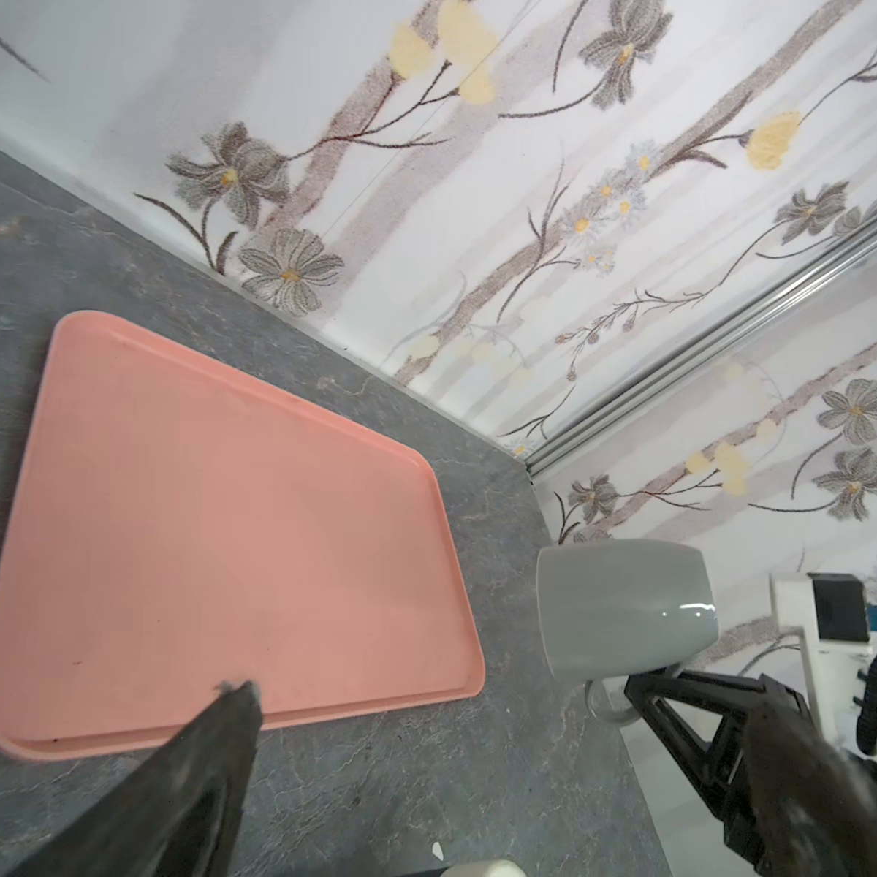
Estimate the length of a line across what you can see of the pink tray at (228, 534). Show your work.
True size ~ 38.0 cm
Opposite edges: (8, 523), (475, 630)
Size in pixels = sqrt((475 - 8)**2 + (630 - 523)**2) = 479 px
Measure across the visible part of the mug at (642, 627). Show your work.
True size ~ 10.3 cm
Opposite edges: (543, 641), (715, 617)
Size in pixels = sqrt((715 - 543)**2 + (641 - 617)**2) = 174 px
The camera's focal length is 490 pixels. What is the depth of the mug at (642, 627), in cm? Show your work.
Depth = focal length * true size / size in pixels = 490 * 10.3 / 174 = 29.0 cm
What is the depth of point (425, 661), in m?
0.449
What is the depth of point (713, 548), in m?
0.798
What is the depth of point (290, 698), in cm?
32.6
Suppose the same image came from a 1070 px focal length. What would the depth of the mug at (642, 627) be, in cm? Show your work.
Depth = focal length * true size / size in pixels = 1070 * 10.3 / 174 = 63.3 cm
